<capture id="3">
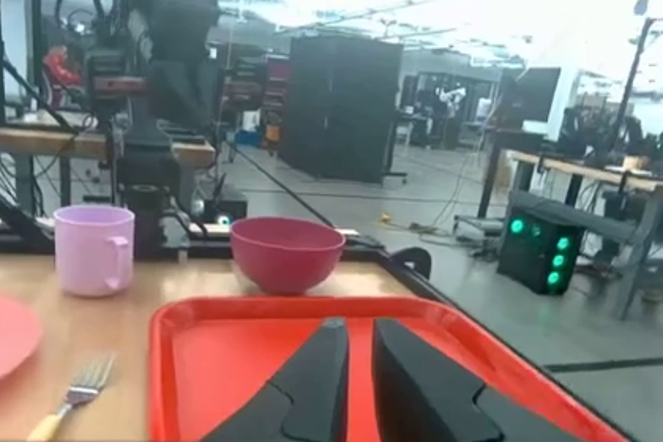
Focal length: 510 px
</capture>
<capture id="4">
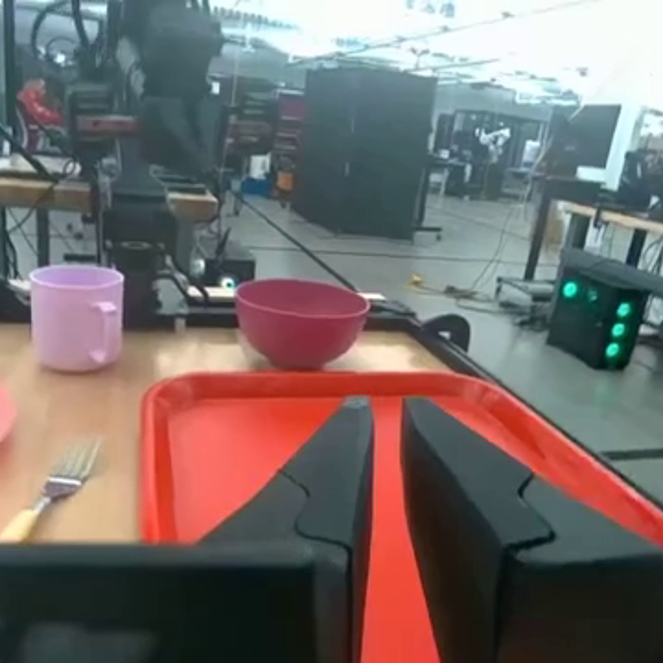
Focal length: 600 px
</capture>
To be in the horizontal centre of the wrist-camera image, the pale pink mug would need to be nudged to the right.
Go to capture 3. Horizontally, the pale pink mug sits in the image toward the left.
